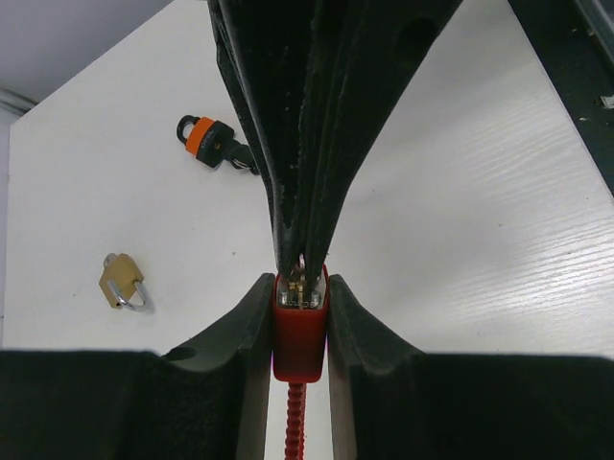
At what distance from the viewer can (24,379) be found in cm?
3.3

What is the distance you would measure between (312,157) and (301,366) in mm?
71

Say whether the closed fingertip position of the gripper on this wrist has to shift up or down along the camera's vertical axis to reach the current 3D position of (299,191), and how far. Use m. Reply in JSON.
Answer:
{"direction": "up", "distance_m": 0.030}

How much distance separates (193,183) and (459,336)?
0.987 ft

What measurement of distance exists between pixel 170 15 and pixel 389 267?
17.34 inches

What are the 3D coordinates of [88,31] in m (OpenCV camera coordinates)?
(-0.329, -0.304, 0.549)

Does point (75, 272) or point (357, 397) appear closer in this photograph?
point (357, 397)

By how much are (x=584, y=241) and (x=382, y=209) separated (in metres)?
0.14

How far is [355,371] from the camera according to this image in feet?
0.21

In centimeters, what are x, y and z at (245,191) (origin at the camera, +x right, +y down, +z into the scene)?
(-6.3, -4.3, 37.1)

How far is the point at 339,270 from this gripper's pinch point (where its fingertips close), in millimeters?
164

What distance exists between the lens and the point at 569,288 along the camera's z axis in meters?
0.24

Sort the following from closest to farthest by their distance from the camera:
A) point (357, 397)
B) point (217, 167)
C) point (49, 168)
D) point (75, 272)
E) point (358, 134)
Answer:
point (357, 397), point (358, 134), point (217, 167), point (75, 272), point (49, 168)

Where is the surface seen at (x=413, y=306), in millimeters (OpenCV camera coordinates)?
(78, 54, 279)

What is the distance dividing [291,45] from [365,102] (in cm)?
2.0

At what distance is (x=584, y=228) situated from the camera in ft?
0.79

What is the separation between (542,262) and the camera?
9.74 inches

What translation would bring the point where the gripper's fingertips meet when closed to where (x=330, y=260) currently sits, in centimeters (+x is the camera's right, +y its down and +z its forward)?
(2.2, 0.3, 16.7)

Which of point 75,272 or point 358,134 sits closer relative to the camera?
point 358,134

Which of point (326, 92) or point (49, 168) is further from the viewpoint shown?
point (49, 168)

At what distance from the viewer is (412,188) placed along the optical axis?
297 mm

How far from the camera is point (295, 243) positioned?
0.362ft

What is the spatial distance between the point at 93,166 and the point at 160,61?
16.4 centimetres

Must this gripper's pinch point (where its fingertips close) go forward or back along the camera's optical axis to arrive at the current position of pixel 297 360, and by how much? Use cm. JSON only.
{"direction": "back", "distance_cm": 2.7}

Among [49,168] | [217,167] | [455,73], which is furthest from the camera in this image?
[49,168]

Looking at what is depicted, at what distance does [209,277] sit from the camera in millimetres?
370

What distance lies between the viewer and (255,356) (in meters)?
0.09
